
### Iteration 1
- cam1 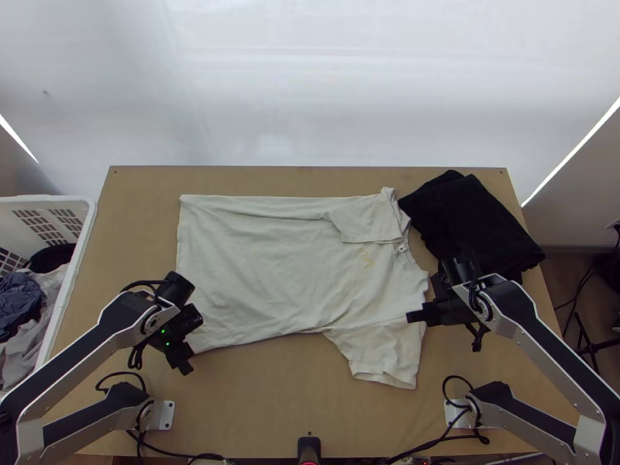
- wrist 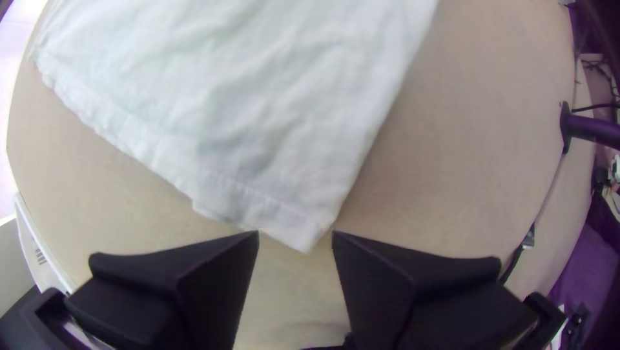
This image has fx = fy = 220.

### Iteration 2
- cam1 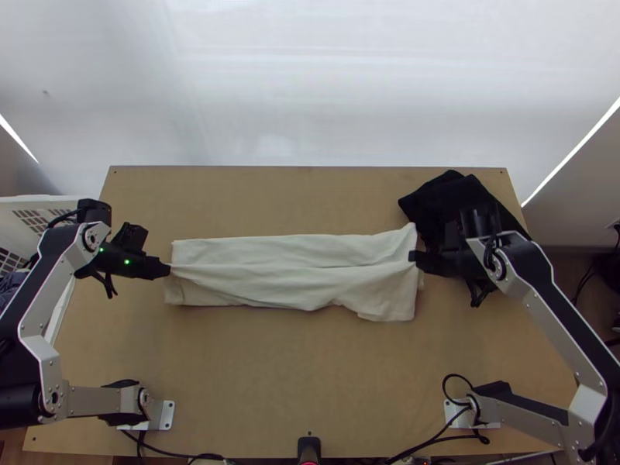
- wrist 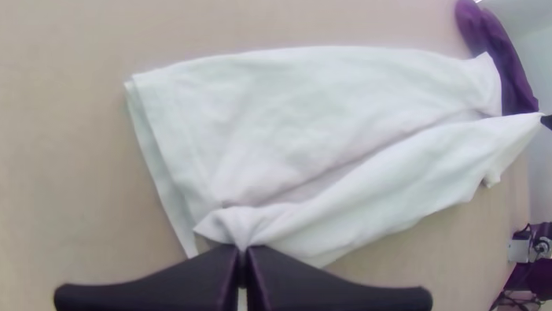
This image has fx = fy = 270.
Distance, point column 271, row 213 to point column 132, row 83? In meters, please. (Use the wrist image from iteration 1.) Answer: 0.131 metres
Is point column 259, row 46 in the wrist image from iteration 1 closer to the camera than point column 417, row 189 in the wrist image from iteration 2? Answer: yes
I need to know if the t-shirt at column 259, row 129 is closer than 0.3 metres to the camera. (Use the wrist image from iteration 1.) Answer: yes
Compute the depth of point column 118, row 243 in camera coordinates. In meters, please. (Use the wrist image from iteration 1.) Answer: 0.146 metres
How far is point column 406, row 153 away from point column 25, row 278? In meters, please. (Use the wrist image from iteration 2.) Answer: 0.308 metres
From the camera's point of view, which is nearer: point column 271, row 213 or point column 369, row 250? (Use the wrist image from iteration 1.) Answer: point column 369, row 250
